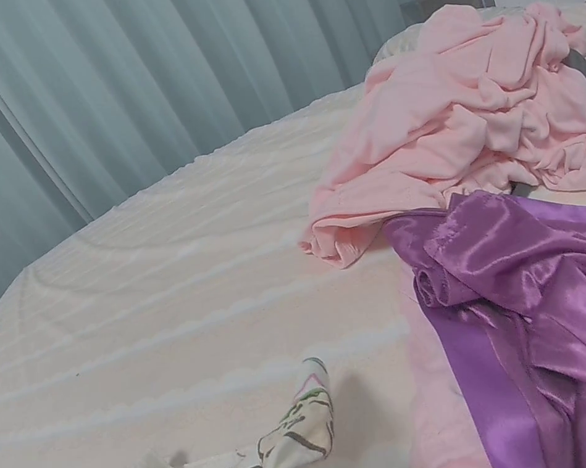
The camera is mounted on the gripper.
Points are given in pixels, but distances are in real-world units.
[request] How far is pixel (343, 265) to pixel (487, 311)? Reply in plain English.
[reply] The segment joining pixel (343, 265) and pixel (487, 311) has a length of 120 mm.
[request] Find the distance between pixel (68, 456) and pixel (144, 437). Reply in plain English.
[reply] distance from pixel (68, 456) to pixel (144, 437) is roughly 92 mm
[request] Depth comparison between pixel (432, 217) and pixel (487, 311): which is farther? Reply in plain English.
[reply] Seen from the camera, of pixel (432, 217) and pixel (487, 311) the further one is pixel (432, 217).
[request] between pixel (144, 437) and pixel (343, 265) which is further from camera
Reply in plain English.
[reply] Ranking pixel (144, 437) and pixel (343, 265) by depth, the farther comes out as pixel (343, 265).
